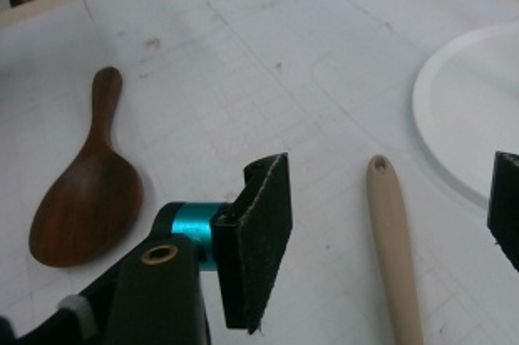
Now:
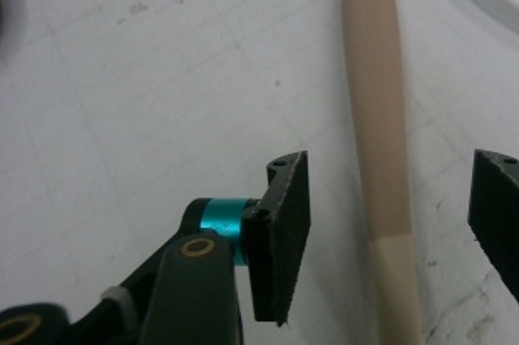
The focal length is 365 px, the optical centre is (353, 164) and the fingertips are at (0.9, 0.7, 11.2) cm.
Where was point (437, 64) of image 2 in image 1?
[431, 230]
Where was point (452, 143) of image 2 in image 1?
[446, 284]
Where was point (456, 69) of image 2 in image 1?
[444, 233]
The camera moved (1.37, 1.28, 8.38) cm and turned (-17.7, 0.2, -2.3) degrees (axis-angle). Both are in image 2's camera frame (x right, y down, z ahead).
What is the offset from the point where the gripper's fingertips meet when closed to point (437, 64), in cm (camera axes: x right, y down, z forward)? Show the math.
In image 1: (431, 230)
Lens distortion: small
Without the rotation = (431, 230) rotated by (17.7, -0.2, 2.3) degrees = (429, 119)
Parallax in y = 119 - 64 = 55 px
Pixels from centre = 119 - 164 = -45 px
Depth = (focal length * move down - pixels from centre * move ahead) / parallax = (365 * 1.28 - (-45) * 8.38) / 55 = (467.2 - (-377.1)) / 55 = 844.3 / 55 = 15.4 cm
Right of the camera = (x - centre x) * depth / focal length = (437 - 353) * 15.4 / 365 = 3.5 cm
Down from the camera = (y - centre y) * depth / focal length = (64 - 164) * 15.4 / 365 = -4.2 cm
From the fingertips = (right, down, depth) - fingertips = (3.5, -4.2, 15.4) - (0.9, 0.7, 11.2) = (2.6, -4.9, 4.2) cm
Between the fingers? no
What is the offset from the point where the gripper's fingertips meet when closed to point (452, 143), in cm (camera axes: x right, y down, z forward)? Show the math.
In image 1: (446, 284)
Lens distortion: small
Without the rotation = (446, 284) rotated by (17.7, -0.2, 2.3) degrees = (437, 171)
Parallax in y = 171 - 143 = 28 px
Pixels from centre = 171 - 164 = 7 px
Depth = (focal length * move down - pixels from centre * move ahead) / parallax = (365 * 1.28 - 7 * 8.38) / 28 = (467.2 - 58.66) / 28 = 408.54 / 28 = 14.6 cm
Right of the camera = (x - centre x) * depth / focal length = (452 - 353) * 14.6 / 365 = 4.0 cm
Down from the camera = (y - centre y) * depth / focal length = (143 - 164) * 14.6 / 365 = -0.8 cm
From the fingertips = (right, down, depth) - fingertips = (4.0, -0.8, 14.6) - (0.9, 0.7, 11.2) = (3.1, -1.5, 3.4) cm
Between the fingers? no
